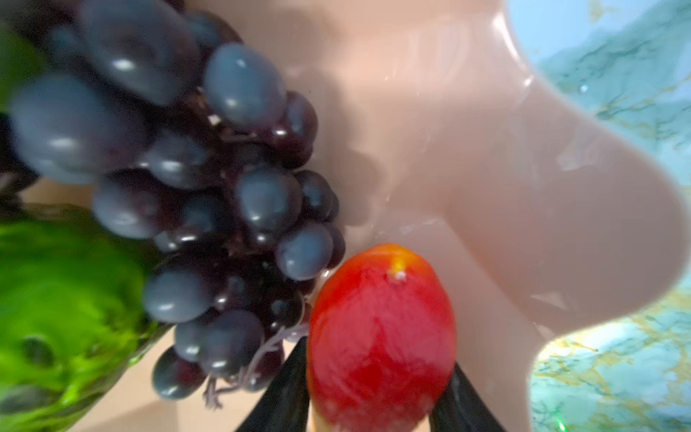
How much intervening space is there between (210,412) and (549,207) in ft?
0.577

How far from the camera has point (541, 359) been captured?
5.54 inches

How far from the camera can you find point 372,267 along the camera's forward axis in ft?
0.221

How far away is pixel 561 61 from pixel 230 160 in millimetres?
129

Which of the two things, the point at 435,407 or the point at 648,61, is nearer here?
the point at 435,407

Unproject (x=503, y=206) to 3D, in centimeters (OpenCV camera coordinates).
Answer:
(4.1, -0.1, 7.2)

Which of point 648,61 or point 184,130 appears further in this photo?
point 648,61

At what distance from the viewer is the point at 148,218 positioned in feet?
0.202

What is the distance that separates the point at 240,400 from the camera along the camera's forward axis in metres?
0.129

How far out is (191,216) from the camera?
0.068m

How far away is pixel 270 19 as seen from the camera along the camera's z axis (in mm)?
69

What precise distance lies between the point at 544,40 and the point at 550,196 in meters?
0.074

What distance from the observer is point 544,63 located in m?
0.099

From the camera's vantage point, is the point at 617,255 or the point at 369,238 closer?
the point at 617,255

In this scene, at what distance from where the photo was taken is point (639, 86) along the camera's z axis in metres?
0.100

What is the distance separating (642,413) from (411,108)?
233mm

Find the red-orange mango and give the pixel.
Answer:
(382,318)

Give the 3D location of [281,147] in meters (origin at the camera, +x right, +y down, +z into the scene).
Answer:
(-0.023, -0.017, 0.068)
